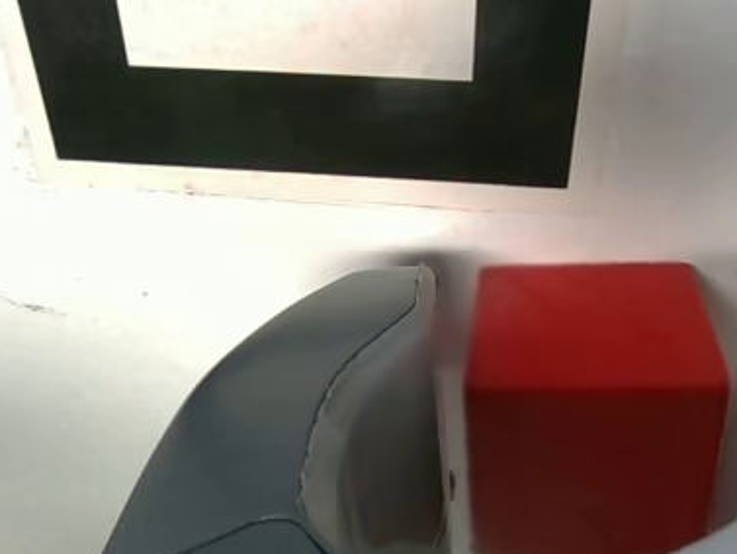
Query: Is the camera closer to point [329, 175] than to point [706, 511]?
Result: No.
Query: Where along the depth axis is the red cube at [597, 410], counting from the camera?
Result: 113 mm.
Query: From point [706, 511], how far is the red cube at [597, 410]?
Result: 27 mm.
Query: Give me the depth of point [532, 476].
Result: 121 mm.
